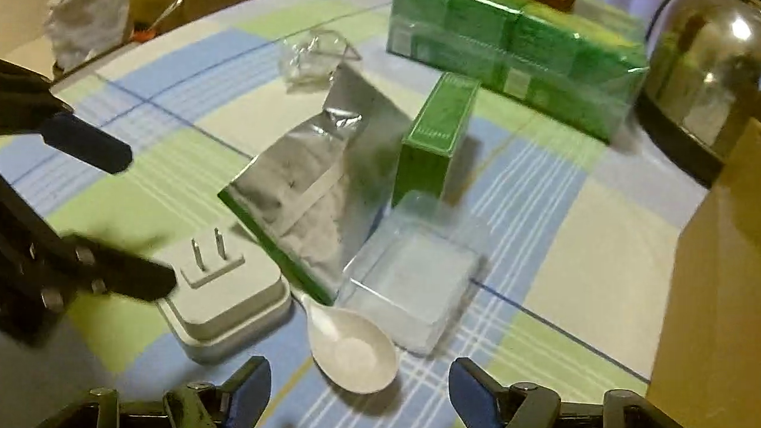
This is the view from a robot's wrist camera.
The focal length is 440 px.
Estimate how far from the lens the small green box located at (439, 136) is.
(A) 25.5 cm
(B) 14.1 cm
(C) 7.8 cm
(A) 25.5 cm
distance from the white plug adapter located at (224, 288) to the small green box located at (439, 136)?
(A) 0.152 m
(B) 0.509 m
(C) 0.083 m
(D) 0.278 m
(A) 0.152 m
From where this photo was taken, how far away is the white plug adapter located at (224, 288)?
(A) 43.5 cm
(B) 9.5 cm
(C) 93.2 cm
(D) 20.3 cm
(D) 20.3 cm
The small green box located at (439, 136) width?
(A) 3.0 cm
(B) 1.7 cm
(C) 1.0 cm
(A) 3.0 cm
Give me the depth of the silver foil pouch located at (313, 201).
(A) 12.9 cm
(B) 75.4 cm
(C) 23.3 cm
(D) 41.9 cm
(C) 23.3 cm
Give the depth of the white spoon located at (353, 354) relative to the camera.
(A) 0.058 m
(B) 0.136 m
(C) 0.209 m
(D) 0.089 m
(C) 0.209 m
